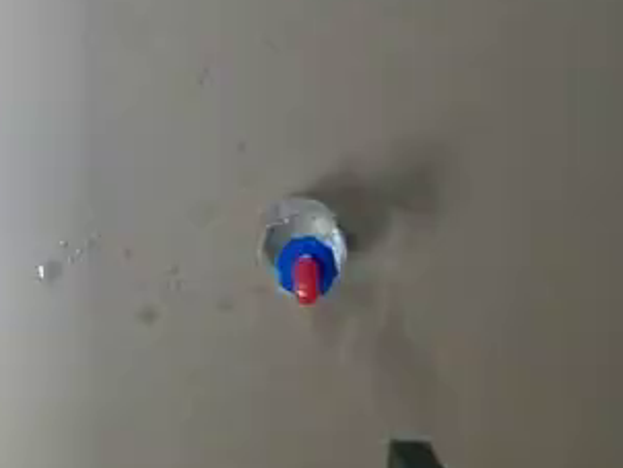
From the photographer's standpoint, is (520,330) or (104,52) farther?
(520,330)

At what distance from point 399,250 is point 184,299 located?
0.158 metres

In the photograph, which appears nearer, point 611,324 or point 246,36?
point 246,36

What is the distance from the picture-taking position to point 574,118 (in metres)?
0.577

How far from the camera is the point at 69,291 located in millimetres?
569

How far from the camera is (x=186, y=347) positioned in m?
0.585

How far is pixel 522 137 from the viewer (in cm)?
57.6

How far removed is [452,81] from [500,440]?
0.266 meters

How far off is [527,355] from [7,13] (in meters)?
0.444

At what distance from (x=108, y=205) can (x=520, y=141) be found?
293mm

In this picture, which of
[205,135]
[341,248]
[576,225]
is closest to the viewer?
[341,248]

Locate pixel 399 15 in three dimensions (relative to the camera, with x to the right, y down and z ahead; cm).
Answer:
(5.9, -15.0, 55.0)

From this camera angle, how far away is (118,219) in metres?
0.561

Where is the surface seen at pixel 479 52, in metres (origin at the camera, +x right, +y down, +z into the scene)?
(0.114, -0.126, 0.561)

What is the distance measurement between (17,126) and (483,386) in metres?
0.385

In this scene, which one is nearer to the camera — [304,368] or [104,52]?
[104,52]

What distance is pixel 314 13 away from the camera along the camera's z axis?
54.4 centimetres

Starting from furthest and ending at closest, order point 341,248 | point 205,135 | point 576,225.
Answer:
point 576,225, point 205,135, point 341,248

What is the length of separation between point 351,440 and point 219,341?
123 millimetres

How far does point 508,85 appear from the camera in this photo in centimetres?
56.7

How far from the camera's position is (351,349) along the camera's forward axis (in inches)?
23.50

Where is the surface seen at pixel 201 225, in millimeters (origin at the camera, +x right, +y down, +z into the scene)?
(-79, -6, 568)

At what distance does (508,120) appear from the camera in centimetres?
57.2
